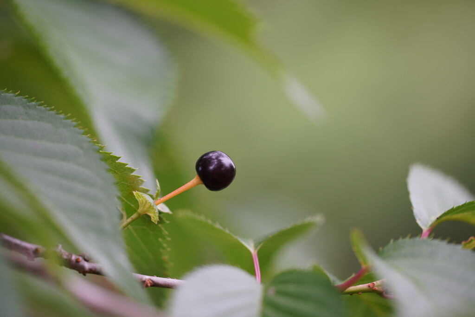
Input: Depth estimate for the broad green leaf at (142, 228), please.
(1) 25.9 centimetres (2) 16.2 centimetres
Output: 2
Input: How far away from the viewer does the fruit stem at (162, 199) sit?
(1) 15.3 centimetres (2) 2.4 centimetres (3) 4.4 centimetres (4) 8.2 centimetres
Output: 1
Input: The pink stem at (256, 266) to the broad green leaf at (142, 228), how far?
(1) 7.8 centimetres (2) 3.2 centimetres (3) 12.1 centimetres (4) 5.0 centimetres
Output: 2
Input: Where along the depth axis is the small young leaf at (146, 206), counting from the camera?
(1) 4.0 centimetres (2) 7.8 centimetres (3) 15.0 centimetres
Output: 3
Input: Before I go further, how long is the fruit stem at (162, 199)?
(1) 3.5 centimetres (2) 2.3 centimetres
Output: 2
